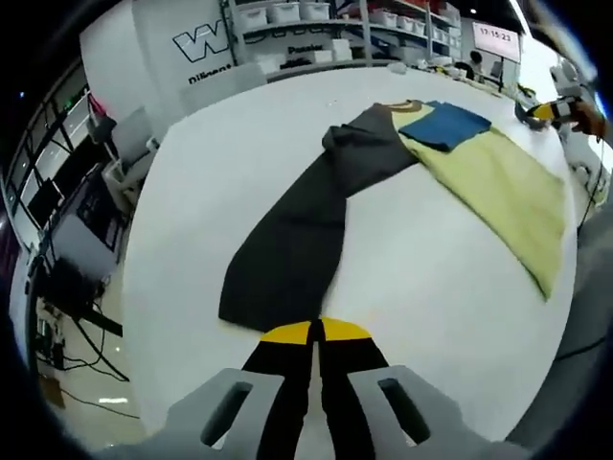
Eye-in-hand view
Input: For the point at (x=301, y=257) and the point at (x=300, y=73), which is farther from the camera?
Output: The point at (x=300, y=73).
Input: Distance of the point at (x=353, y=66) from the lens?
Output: Around 213.2cm.
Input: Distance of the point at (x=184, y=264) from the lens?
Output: Around 18.0cm.
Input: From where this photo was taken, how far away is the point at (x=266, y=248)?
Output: Around 17.3cm.
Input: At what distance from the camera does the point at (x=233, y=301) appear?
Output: Around 14.6cm.
